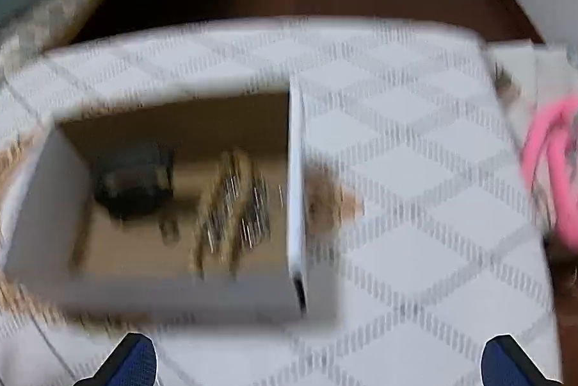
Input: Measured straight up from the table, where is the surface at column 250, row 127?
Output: 3.7 cm
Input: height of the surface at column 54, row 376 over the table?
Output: 0.0 cm
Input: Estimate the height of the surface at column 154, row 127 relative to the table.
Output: 4.7 cm
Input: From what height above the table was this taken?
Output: 23.4 cm
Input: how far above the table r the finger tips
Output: 10.2 cm
